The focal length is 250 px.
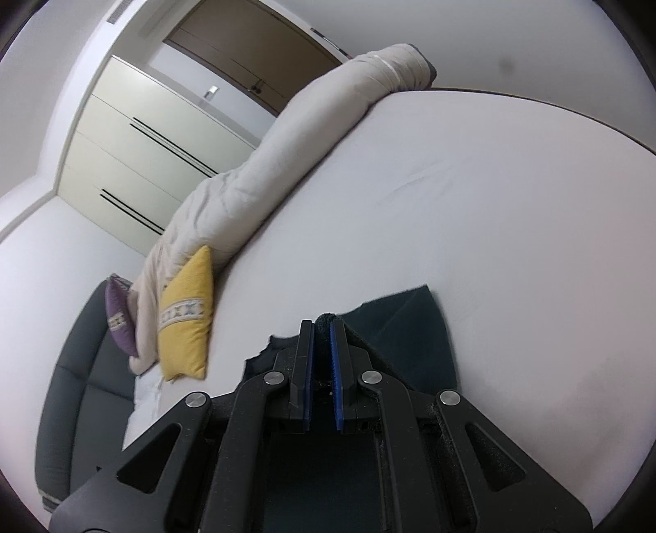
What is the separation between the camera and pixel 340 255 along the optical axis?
419mm

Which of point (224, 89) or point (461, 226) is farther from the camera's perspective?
point (224, 89)

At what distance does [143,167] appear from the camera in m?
1.859

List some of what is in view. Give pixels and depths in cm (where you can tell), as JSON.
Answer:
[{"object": "purple cushion", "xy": [119, 320], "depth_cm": 109.8}, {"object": "dark grey sofa", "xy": [70, 402]}, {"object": "wardrobe", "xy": [135, 156], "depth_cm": 175.7}]

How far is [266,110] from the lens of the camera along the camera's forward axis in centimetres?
225.2

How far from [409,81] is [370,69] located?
4.50 inches

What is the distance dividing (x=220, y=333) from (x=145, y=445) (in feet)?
2.291

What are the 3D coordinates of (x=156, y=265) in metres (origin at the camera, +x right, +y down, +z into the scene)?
(-0.827, -0.029, 1.103)

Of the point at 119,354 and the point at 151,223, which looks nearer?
the point at 119,354

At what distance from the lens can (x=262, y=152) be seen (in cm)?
69.2

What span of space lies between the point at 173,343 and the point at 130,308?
0.731 m

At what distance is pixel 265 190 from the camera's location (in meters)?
0.683

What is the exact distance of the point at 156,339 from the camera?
104.2cm

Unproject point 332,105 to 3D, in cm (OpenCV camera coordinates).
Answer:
(3.4, -43.8, 57.1)

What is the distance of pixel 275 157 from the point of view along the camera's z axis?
65.0 cm

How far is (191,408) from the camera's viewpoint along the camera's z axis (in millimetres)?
63

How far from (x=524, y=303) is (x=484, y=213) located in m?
0.115

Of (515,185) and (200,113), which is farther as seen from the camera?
(200,113)
